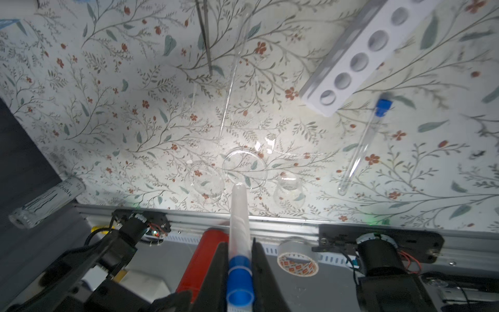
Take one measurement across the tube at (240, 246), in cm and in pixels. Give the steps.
Physical span ≈ 1.2 cm
Endpoints: (228, 246), (251, 247)
Span in pixels = √((251 − 228)² + (247 − 246)²) = 23 px
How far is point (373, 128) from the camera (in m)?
0.257
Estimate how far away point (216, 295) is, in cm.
6.0
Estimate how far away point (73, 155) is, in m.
0.495
